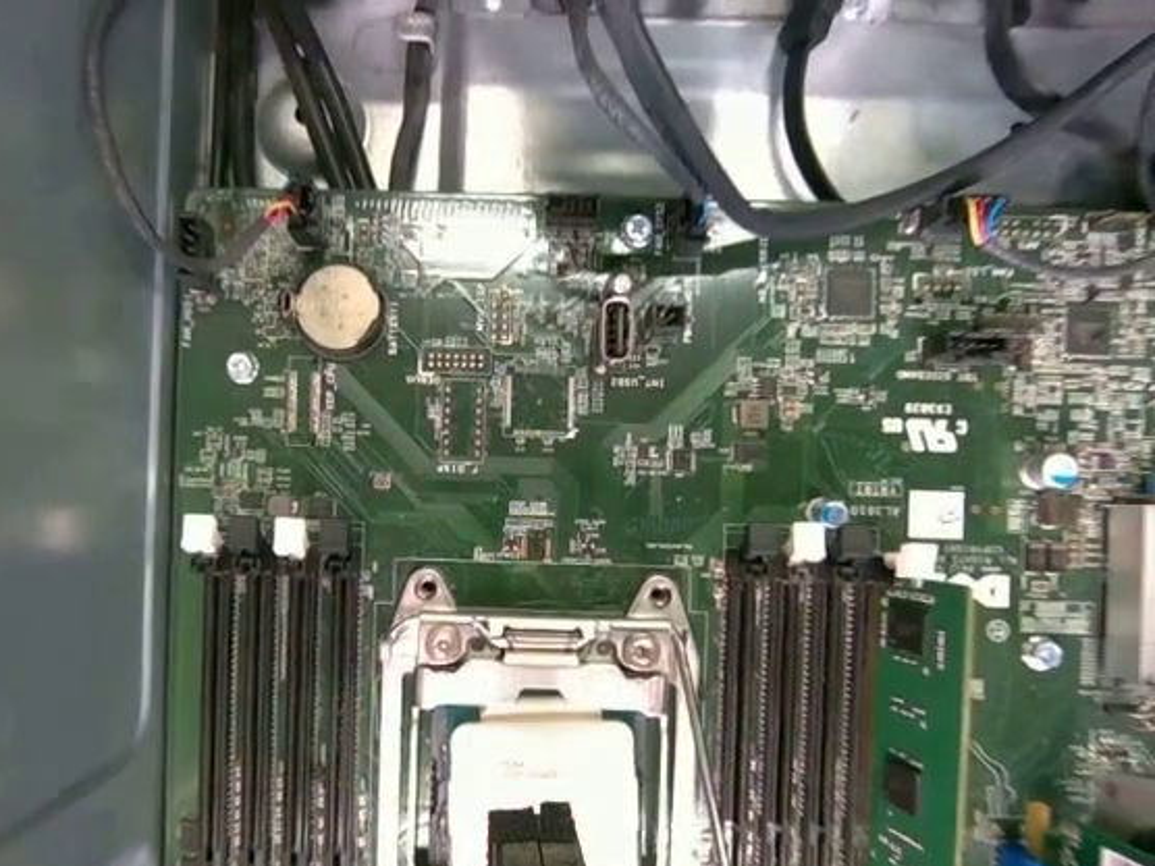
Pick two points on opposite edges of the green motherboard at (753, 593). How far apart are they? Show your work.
Physical size ≈ 22.4 cm
Opposite edges: (173, 580), (1103, 601)
Apparent size = sqrt((1103 - 173)^2 + (601 - 580)^2) = 930 px
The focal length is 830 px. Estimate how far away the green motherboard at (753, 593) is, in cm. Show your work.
Distance from the camera = focal length * physical size / apparent size = 830 * 22.4 / 930 = 20.0 cm
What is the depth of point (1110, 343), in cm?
19.6
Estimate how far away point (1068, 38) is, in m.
0.212
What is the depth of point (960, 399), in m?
0.197
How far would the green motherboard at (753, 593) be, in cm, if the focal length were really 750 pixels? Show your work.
Distance from the camera = focal length * physical size / apparent size = 750 * 22.4 / 930 = 18.1 cm
